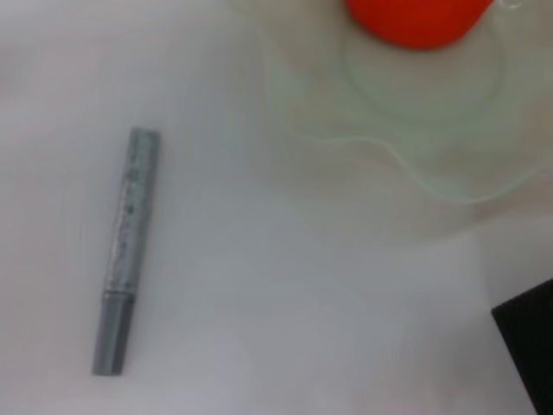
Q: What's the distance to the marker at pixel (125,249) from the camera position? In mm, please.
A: About 223 mm from the camera.
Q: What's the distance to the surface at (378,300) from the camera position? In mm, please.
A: About 232 mm from the camera.
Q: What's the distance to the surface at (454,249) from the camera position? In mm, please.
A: About 243 mm from the camera.
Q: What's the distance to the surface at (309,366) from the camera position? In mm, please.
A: About 219 mm from the camera.
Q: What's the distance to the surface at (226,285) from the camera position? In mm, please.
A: About 229 mm from the camera.
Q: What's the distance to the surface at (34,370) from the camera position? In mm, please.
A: About 211 mm from the camera.
